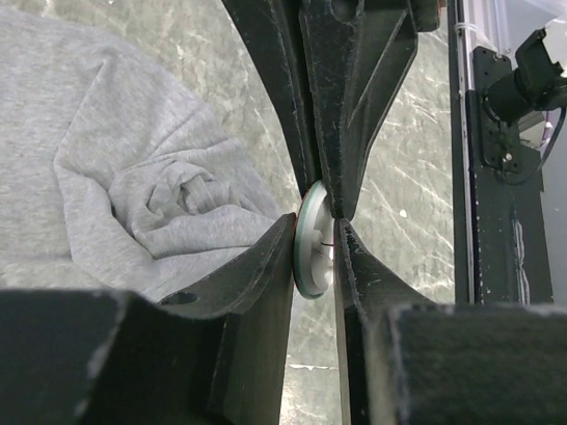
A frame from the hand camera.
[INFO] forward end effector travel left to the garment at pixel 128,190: 0.123 m
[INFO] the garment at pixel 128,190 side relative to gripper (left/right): left
